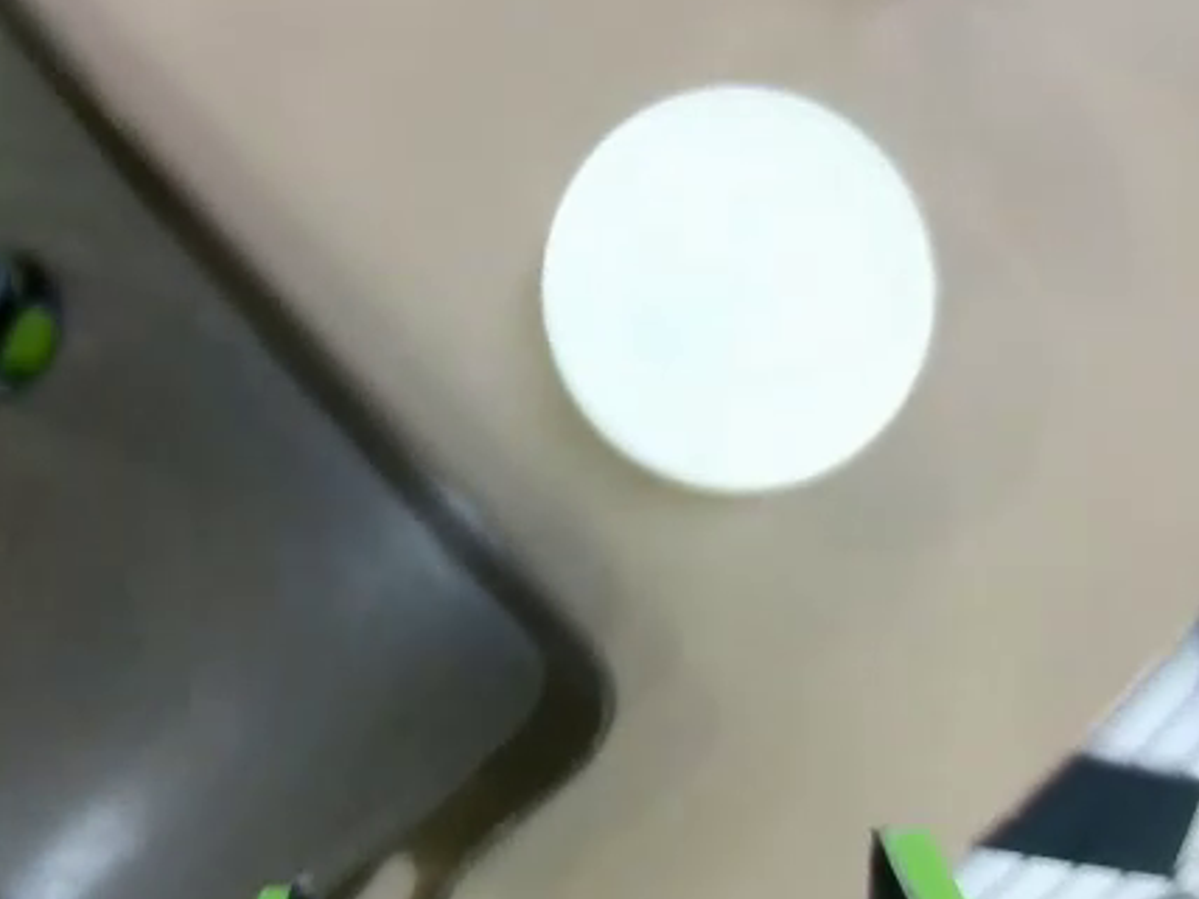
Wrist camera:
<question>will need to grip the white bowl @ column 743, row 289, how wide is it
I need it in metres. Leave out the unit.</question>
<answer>0.115</answer>
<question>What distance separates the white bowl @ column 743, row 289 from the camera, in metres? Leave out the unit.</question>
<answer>0.280</answer>
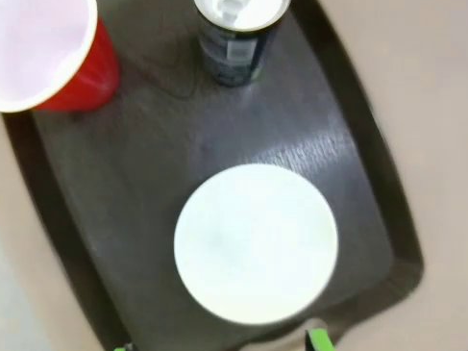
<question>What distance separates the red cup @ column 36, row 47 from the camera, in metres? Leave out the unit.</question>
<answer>0.210</answer>
